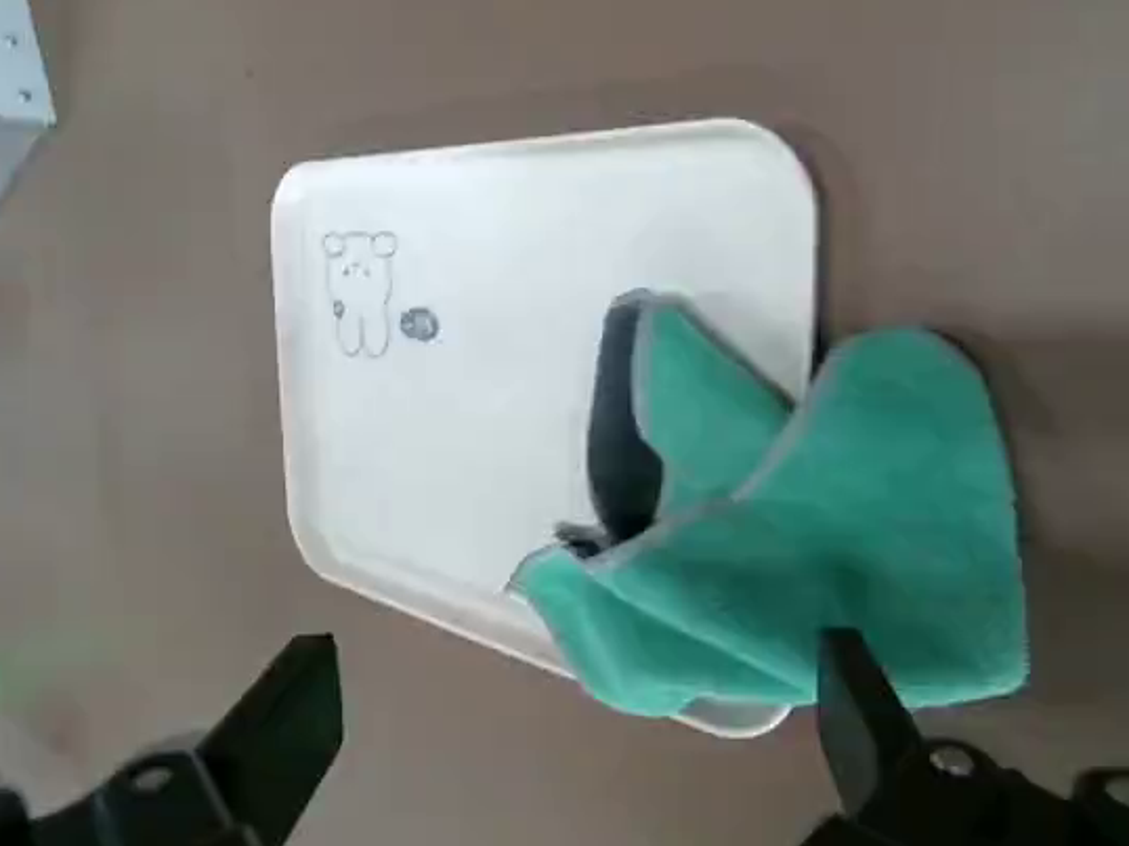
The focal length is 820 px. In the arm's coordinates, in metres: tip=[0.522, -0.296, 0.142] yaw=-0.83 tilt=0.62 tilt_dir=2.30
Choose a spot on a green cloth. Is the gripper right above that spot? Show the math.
Green cloth: at (817, 517)
Where the gripper would land: (816, 496)
Gap right in the image ≈ 0.001 m
Gap up in the image ≈ -0.006 m
Image right, in the arm's axes = (cos(yaw), sin(yaw)) = (cos(-0.83), sin(-0.83)) = (0.675, -0.738)
Image up, in the arm's axes = (-sin(yaw), cos(yaw)) = (0.738, 0.675)
Move = gap right · image right + gap up · image up = 0.001 · (0.675, -0.738) + (-0.006) · (0.738, 0.675) = (-0.004, -0.005) m
Goal = tip + move = (0.522, -0.296) + (-0.004, -0.005) = (0.518, -0.301) m
Length of the move = √((-0.004)² + (-0.005)²) = 0.006 m
Lined up (within 0.02 m)? 0.006 < 0.02, so yes
